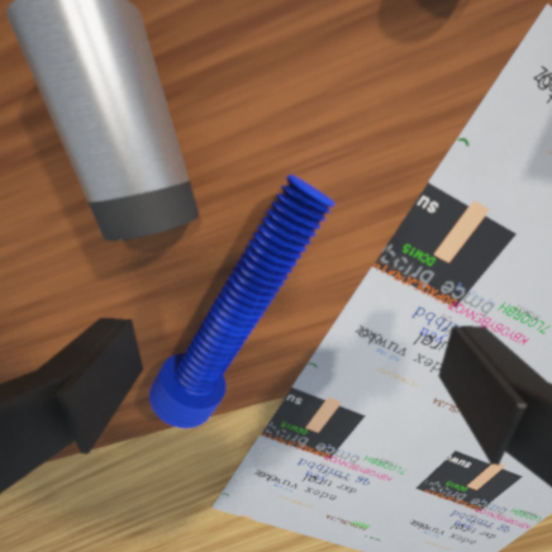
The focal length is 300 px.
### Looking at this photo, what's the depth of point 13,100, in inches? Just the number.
4.4

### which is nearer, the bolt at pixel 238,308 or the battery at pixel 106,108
battery

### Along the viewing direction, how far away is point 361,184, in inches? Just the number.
4.7

